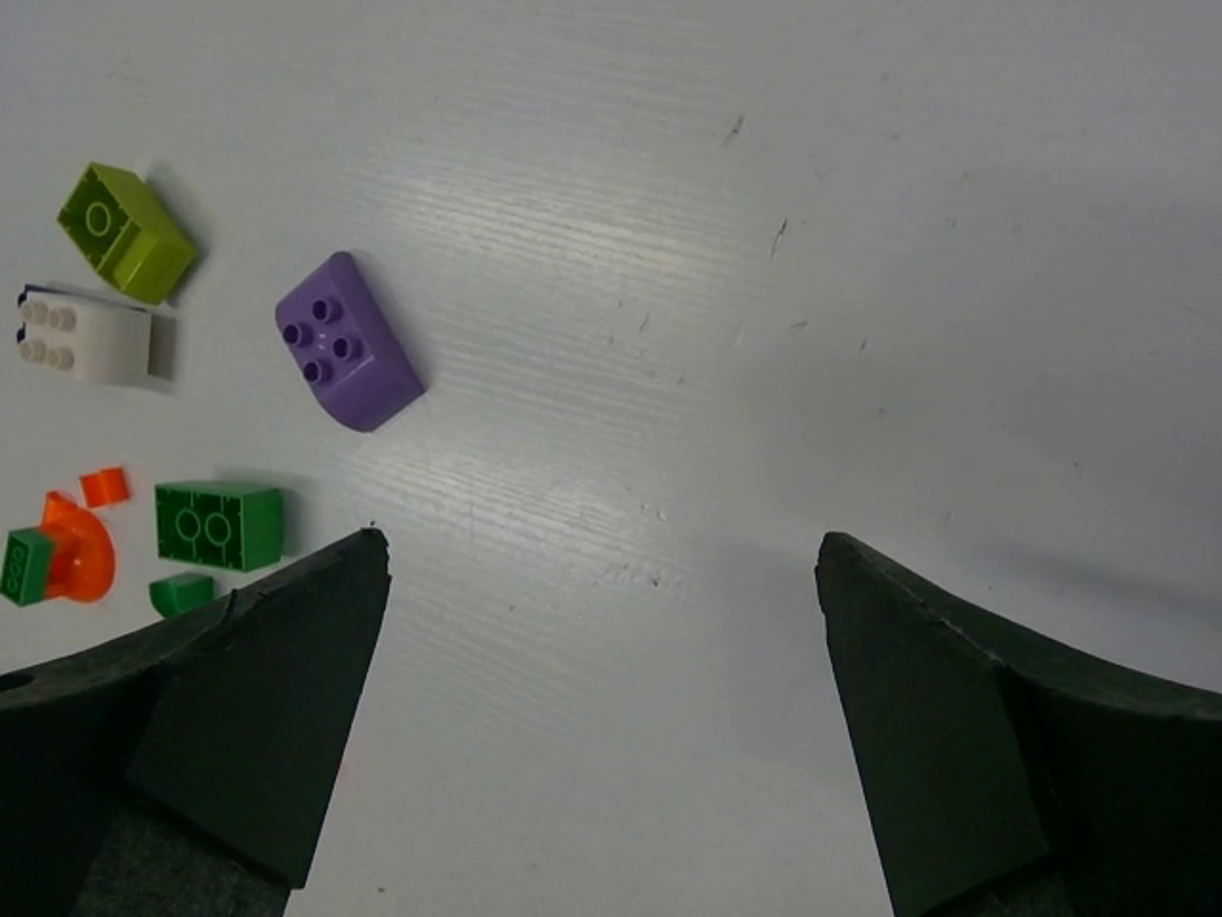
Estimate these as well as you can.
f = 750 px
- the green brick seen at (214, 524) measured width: 1.4 in
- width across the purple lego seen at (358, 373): 1.4 in
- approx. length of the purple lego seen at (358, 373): 2.3 in
